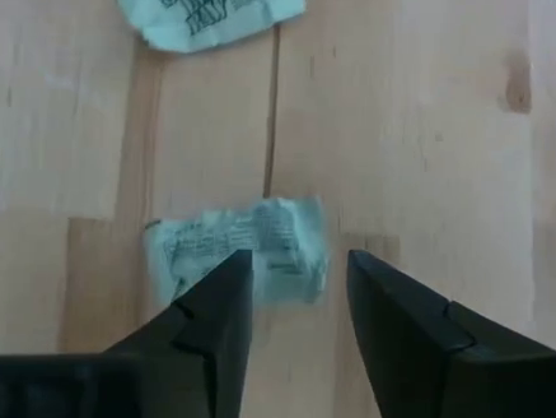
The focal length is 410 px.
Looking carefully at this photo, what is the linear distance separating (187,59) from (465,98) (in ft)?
0.295

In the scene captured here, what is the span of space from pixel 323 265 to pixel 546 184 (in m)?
0.079

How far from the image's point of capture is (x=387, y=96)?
132mm

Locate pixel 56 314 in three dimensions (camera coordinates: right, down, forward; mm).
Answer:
(-63, 30, 116)

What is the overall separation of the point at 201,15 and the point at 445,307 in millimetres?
106

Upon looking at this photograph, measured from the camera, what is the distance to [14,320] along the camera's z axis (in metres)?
0.115

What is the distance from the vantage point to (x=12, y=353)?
114 mm

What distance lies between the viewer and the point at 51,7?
124 millimetres

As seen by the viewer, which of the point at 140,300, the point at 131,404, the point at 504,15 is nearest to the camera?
the point at 131,404

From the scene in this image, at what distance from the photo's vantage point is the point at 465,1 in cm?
13.8

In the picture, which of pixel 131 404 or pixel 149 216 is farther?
pixel 149 216

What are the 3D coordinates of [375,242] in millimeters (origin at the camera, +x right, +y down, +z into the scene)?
(30, 10, 127)

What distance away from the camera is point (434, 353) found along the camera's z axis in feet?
0.215

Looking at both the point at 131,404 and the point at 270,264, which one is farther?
the point at 270,264

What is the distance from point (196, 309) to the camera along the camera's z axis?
72mm

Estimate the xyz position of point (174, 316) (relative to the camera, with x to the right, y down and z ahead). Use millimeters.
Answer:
(-17, 18, 69)

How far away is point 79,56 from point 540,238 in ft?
0.508

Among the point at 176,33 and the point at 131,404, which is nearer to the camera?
the point at 131,404

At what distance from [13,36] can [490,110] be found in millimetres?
152

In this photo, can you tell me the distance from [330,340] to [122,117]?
91mm

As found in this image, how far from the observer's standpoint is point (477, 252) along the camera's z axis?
13.0 cm

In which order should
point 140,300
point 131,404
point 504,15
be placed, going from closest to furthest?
point 131,404 < point 140,300 < point 504,15

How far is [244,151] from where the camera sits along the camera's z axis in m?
0.126
